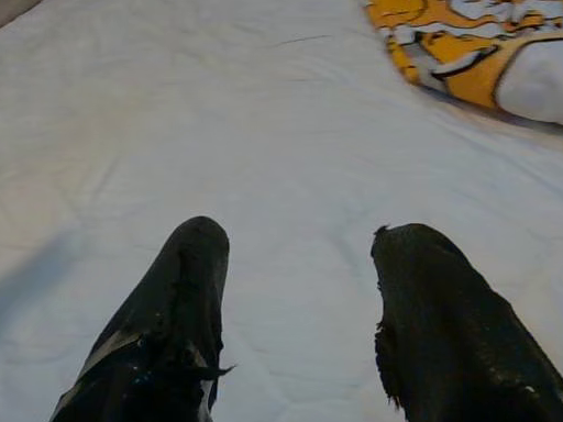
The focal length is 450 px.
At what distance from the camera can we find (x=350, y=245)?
1.100ft

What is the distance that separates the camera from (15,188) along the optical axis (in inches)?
16.45

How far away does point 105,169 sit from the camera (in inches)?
17.03

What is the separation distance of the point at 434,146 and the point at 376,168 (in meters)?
0.06

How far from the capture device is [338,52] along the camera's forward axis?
60.7 centimetres

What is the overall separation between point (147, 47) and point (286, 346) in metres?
0.57

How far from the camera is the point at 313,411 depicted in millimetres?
253

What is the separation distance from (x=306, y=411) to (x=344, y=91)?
0.37m

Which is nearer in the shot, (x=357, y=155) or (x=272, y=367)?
(x=272, y=367)

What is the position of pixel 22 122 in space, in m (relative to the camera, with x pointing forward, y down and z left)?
(0.525, -0.107, 0.314)

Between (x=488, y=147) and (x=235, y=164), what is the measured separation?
23.4 cm

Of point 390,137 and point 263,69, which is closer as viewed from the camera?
point 390,137

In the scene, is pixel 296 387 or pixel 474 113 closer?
pixel 296 387

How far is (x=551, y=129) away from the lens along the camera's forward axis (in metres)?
0.42

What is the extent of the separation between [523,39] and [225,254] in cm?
45.0

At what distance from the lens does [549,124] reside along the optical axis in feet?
1.39

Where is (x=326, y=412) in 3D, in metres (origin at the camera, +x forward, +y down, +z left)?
(0.252, 0.114, -0.025)

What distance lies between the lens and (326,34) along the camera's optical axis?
66.1cm

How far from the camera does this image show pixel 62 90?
58.7cm

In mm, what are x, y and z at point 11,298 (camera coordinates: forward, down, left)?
(316, 64, 196)

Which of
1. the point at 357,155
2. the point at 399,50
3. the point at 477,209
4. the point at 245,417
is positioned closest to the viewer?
the point at 245,417

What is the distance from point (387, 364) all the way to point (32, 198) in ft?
1.33

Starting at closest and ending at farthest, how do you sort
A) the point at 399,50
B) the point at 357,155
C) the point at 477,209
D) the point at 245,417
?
the point at 245,417
the point at 477,209
the point at 357,155
the point at 399,50
